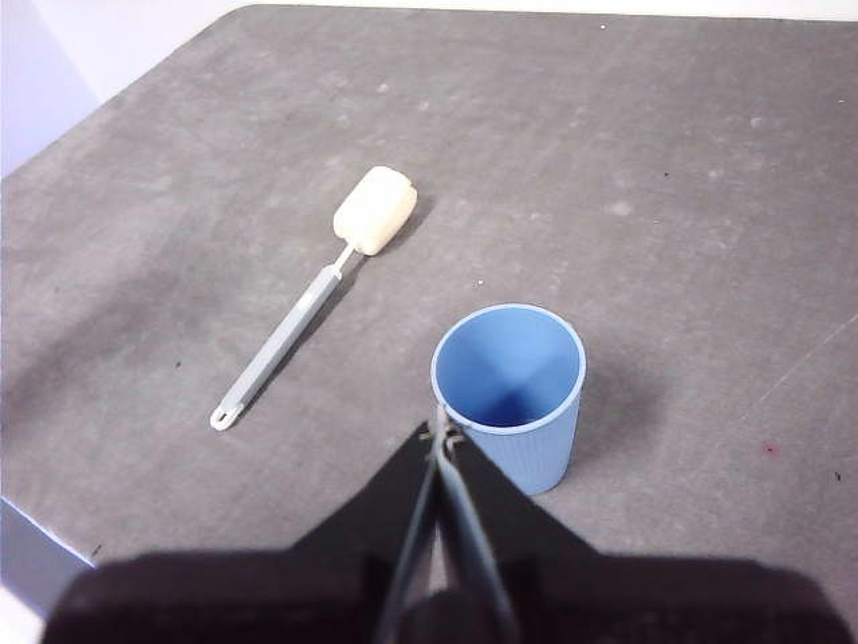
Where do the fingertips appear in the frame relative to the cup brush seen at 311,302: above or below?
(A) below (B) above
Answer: (A) below
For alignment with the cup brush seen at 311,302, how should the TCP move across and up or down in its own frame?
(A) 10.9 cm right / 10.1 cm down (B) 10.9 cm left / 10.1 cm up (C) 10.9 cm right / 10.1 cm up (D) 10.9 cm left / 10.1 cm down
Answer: (D) 10.9 cm left / 10.1 cm down
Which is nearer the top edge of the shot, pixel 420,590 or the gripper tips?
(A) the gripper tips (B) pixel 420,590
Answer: (A) the gripper tips
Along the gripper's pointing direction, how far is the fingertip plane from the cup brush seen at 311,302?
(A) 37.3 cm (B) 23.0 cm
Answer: (A) 37.3 cm
